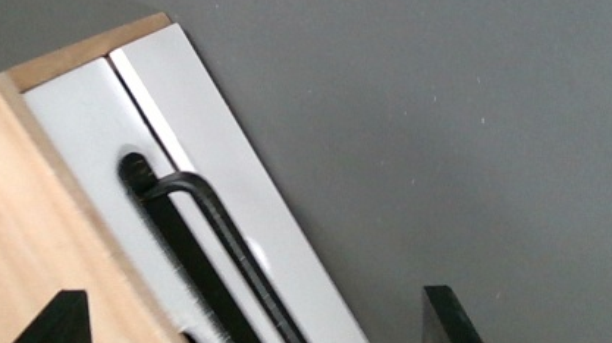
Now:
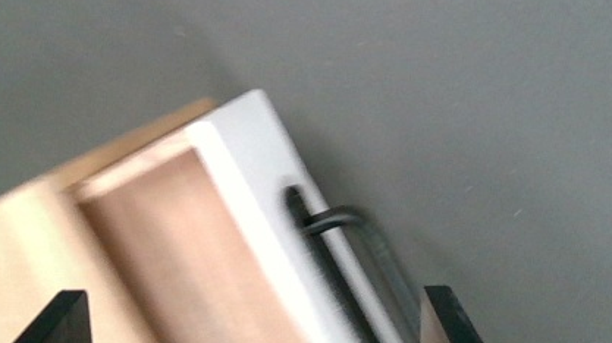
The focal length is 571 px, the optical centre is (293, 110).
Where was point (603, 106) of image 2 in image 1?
[568, 12]
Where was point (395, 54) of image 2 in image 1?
out of view
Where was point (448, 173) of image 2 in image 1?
[415, 85]
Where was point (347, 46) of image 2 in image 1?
out of view
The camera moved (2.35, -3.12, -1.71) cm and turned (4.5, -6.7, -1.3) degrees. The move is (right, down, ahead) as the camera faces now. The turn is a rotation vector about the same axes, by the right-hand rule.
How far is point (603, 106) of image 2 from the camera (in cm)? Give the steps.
Same point in image 1: (568, 12)
Lens distortion: small
Without the rotation = (568, 12) rotated by (-4.5, 6.7, 1.3) degrees = (654, 60)
Shift in x = 654 - 603 = 51 px
Pixels from centre = 654 - 293 = 361 px
Depth = (focal length × move right - pixels from centre × move ahead) / shift = (571 × 2.35 - 361 × (-1.71)) / 51 = (1341.85 - (-617.31)) / 51 = 1959.16 / 51 = 38.4 cm
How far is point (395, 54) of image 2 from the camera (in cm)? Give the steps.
Same point in image 1: out of view, so can't triangulate
Depth ≈ 42.2 cm
